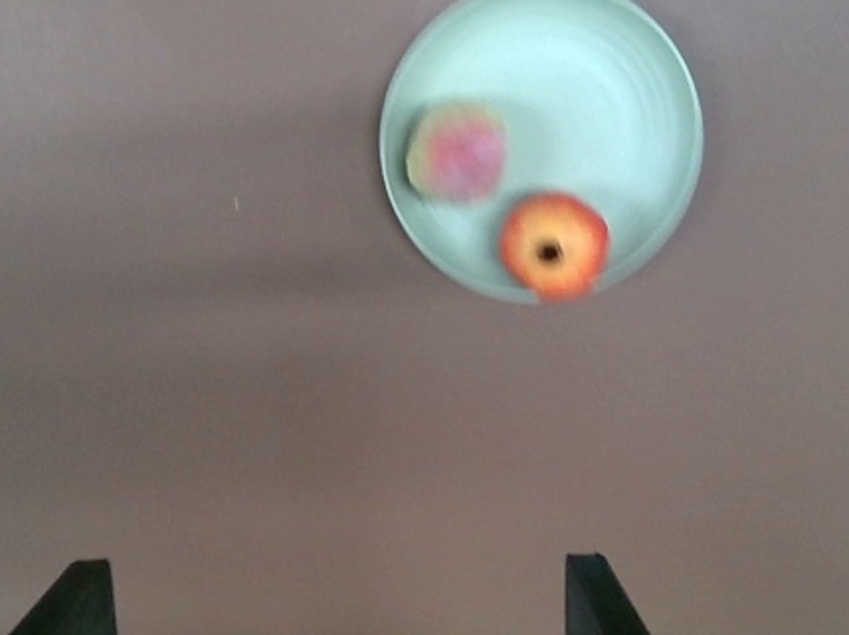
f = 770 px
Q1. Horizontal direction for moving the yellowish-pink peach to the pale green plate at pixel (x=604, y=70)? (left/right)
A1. Right.

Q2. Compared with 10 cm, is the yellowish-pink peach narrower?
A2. Yes.

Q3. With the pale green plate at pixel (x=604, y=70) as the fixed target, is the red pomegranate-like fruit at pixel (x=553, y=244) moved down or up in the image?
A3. Up.

